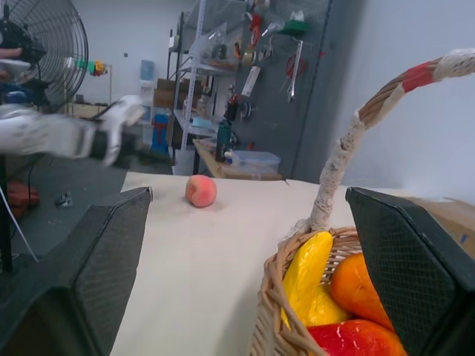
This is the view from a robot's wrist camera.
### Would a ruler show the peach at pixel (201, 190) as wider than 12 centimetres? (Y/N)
N

